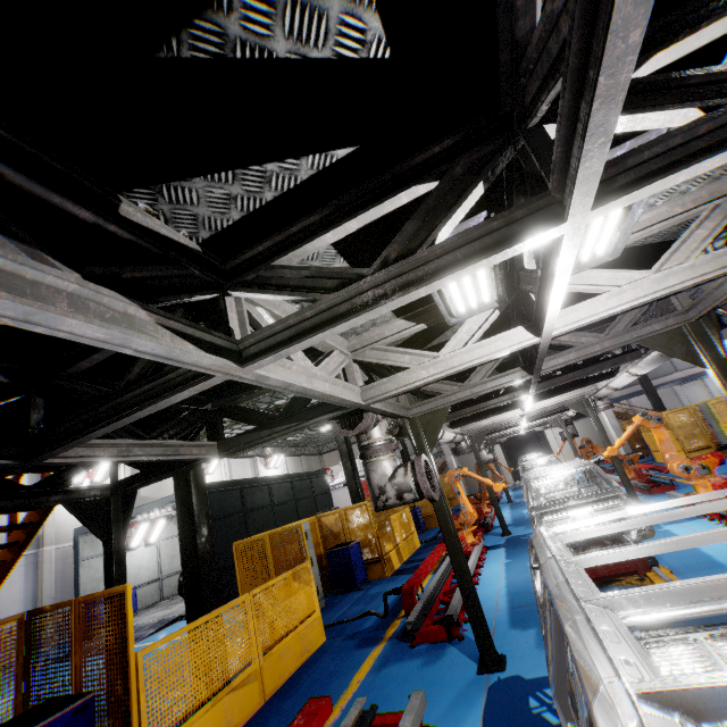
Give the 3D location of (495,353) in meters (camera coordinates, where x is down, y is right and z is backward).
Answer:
(-0.10, 1.32, -3.62)

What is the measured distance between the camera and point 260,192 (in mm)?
2055

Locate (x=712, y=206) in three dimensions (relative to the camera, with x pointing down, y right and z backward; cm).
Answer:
(-138, 306, -319)

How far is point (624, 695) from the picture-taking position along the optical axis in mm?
949

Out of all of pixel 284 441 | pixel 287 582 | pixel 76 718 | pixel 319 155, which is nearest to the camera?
pixel 319 155

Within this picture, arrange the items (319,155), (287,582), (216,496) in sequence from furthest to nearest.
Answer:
1. (216,496)
2. (287,582)
3. (319,155)

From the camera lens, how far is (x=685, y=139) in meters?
1.60

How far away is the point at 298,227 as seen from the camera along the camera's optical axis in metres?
2.32

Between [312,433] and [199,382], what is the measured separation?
3434cm

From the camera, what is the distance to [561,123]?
1.36 m

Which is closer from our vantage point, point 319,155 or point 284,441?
point 319,155

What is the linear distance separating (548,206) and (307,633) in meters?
8.17

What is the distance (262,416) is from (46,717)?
151 inches

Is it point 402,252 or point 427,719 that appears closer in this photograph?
point 402,252

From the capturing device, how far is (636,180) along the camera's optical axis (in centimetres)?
165

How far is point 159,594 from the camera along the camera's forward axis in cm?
1881

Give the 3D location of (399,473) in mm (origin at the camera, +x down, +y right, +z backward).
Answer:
(1390, 454, -4609)

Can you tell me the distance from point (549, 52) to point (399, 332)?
2877 mm

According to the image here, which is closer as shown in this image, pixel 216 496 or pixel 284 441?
pixel 216 496

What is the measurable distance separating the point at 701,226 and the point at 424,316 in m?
2.55

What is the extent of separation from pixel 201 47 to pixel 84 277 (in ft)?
3.33

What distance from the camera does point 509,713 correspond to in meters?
3.81

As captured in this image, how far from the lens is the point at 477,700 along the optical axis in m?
4.17
